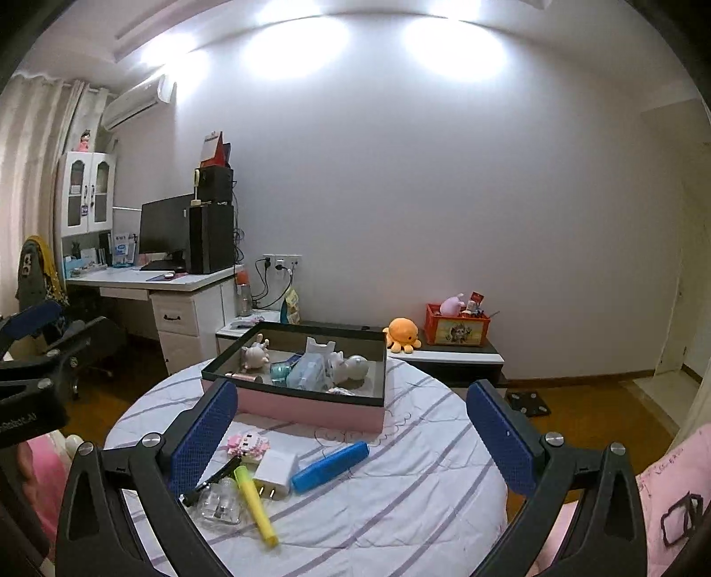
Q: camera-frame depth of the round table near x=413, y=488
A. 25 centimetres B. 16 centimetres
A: A
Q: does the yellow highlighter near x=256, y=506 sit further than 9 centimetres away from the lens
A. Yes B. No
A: A
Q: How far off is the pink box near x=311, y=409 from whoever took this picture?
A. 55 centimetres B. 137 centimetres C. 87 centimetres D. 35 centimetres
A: D
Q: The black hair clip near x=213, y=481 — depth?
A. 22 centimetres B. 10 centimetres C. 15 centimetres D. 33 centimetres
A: A
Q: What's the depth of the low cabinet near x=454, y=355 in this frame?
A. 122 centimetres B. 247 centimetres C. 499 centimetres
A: A
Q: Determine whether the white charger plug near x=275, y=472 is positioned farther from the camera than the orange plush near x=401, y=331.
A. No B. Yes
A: A
